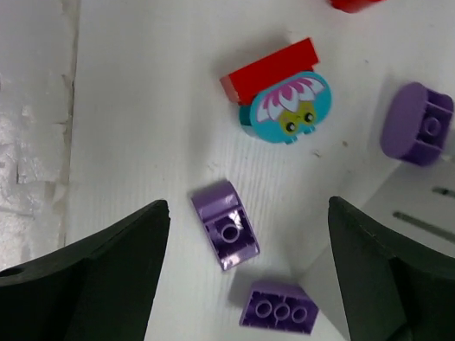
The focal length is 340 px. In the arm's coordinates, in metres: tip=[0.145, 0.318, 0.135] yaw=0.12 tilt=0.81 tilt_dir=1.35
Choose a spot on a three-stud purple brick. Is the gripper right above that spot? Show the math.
Three-stud purple brick: pixel (280, 307)
Where the gripper would land: (203, 172)
Gap right in the picture ≈ 0.055 m
Gap up in the picture ≈ -0.111 m
Picture right, in the arm's axes = (cos(yaw), sin(yaw)) = (cos(0.12), sin(0.12)) = (0.993, 0.120)
Picture up, in the arm's axes = (-sin(yaw), cos(yaw)) = (-0.120, 0.993)
Move = gap right · picture right + gap up · picture up = 0.055 · (0.993, 0.120) + (-0.111) · (-0.120, 0.993) = (0.068, -0.104) m
New position = tip + move = (0.145, 0.318) + (0.068, -0.104) = (0.213, 0.214) m
Distance to move = √(0.068² + (-0.104)²) = 0.124 m
Lined up (within 0.02 m)? 0.124 ≥ 0.02, so no
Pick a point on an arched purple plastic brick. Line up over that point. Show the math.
Arched purple plastic brick: pixel (226, 225)
Where the gripper would land: (203, 172)
Gap right in the picture ≈ 0.012 m
Gap up in the picture ≈ -0.037 m
Picture right, in the arm's axes = (cos(yaw), sin(yaw)) = (cos(0.12), sin(0.12)) = (0.993, 0.120)
Picture up, in the arm's axes = (-sin(yaw), cos(yaw)) = (-0.120, 0.993)
Move = gap right · picture right + gap up · picture up = 0.012 · (0.993, 0.120) + (-0.037) · (-0.120, 0.993) = (0.016, -0.035) m
New position = tip + move = (0.145, 0.318) + (0.016, -0.035) = (0.161, 0.283) m
Distance to move = √(0.016² + (-0.035)²) = 0.038 m
Lined up before the move (within 0.02 m)? 0.038 ≥ 0.02, so no
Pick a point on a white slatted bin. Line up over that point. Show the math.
White slatted bin: pixel (449, 229)
Where the gripper would land: (203, 172)
Gap right in the picture ≈ 0.144 m
Gap up in the picture ≈ -0.034 m
Picture right, in the arm's axes = (cos(yaw), sin(yaw)) = (cos(0.12), sin(0.12)) = (0.993, 0.120)
Picture up, in the arm's axes = (-sin(yaw), cos(yaw)) = (-0.120, 0.993)
Move = gap right · picture right + gap up · picture up = 0.144 · (0.993, 0.120) + (-0.034) · (-0.120, 0.993) = (0.147, -0.016) m
New position = tip + move = (0.145, 0.318) + (0.147, -0.016) = (0.292, 0.302) m
Distance to move = √(0.147² + (-0.016)²) = 0.148 m
Lined up before the move (within 0.02 m)? 0.148 ≥ 0.02, so no
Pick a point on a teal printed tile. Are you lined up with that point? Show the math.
Teal printed tile: pixel (280, 95)
Where the gripper would land: (203, 172)
Gap right in the picture ≈ 0.048 m
Gap up in the picture ≈ 0.054 m
Picture right, in the arm's axes = (cos(yaw), sin(yaw)) = (cos(0.12), sin(0.12)) = (0.993, 0.120)
Picture up, in the arm's axes = (-sin(yaw), cos(yaw)) = (-0.120, 0.993)
Move = gap right · picture right + gap up · picture up = 0.048 · (0.993, 0.120) + 0.054 · (-0.120, 0.993) = (0.041, 0.059) m
New position = tip + move = (0.145, 0.318) + (0.041, 0.059) = (0.186, 0.377) m
Distance to move = √(0.041² + 0.059²) = 0.072 m
Lined up (within 0.02 m)? 0.072 ≥ 0.02, so no
